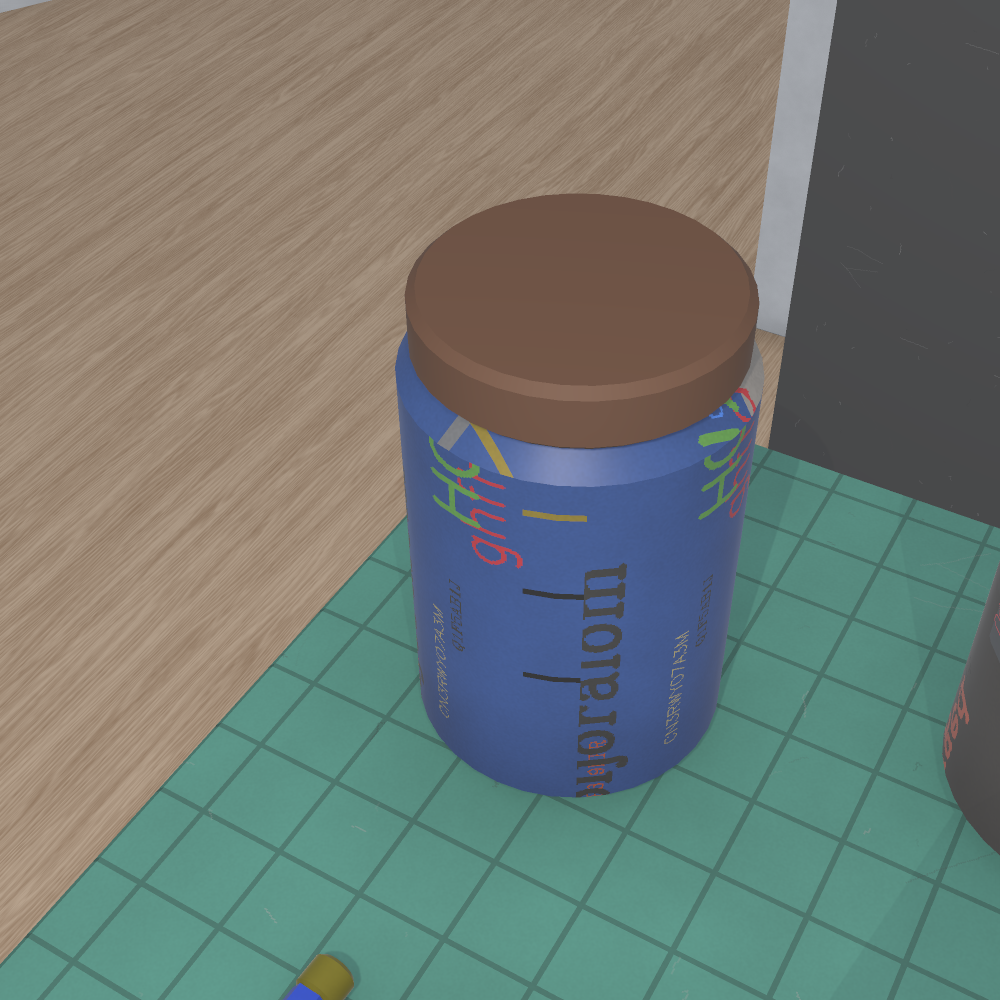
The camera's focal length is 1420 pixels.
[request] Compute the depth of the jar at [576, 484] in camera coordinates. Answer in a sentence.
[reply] Along the camera's viewing axis, the jar at [576, 484] is 26.5 centimetres out.
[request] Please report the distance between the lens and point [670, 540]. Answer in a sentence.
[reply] The camera sees point [670, 540] at a depth of 28.0 centimetres.
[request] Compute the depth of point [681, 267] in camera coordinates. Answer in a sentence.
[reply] From the lens, point [681, 267] is about 28.2 centimetres away.
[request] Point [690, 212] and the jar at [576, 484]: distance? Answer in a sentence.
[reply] In the real scene, point [690, 212] and the jar at [576, 484] are separated by 194.7 centimetres, point to point.
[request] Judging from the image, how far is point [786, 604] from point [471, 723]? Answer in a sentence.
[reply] The direct distance between point [786, 604] and point [471, 723] works out to 10.4 centimetres.
